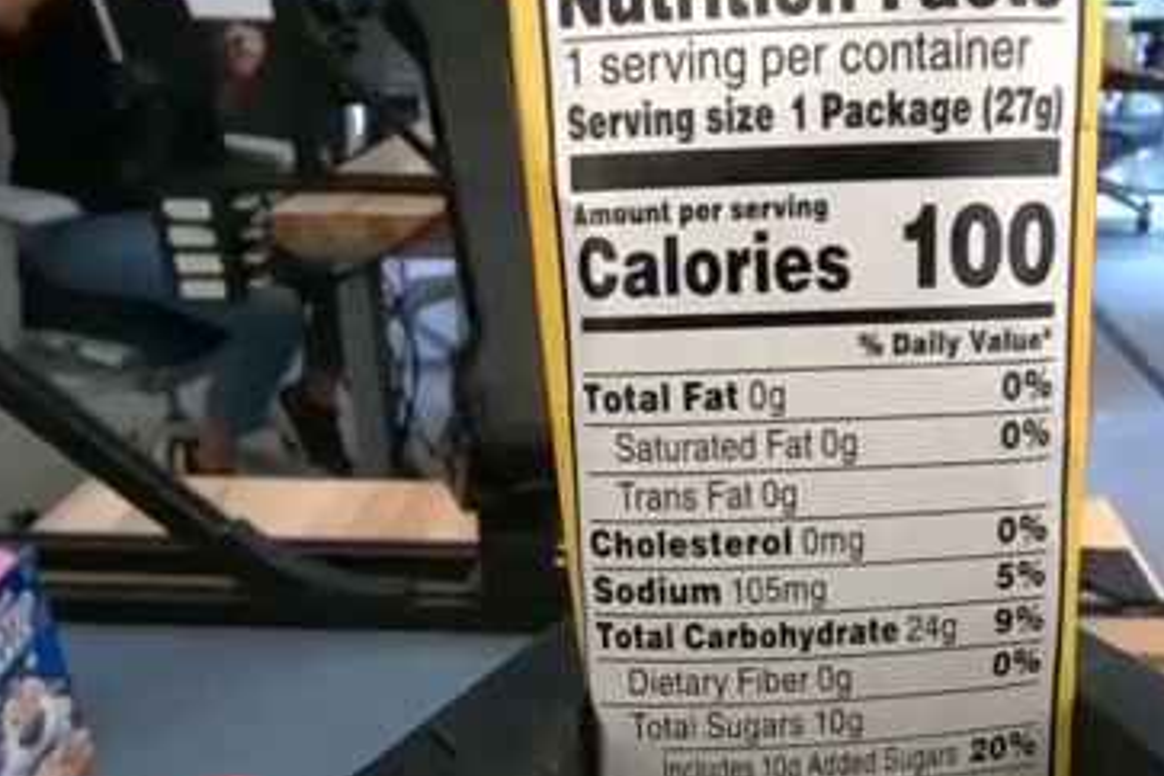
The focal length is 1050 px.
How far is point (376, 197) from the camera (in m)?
1.578
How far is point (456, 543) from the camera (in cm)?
67.4
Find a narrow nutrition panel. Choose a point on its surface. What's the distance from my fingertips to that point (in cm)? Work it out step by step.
Where the fingertips would meet: pixel (832, 655), depth ≈ 10.9 cm
Narrow nutrition panel: pixel (803, 453), depth ≈ 7.7 cm
Forward = object depth - fingertip depth = 7.7 - 10.9 = -3.2 cm
Right of the fingertips ≈ -0.5 cm
Down from the fingertips ≈ -2.0 cm
Straight-line distance = √(forward² + right² + down²) = √((-3.2)² + (-0.5)² + (-2.0)²) = 3.8 cm
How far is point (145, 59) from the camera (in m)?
1.649
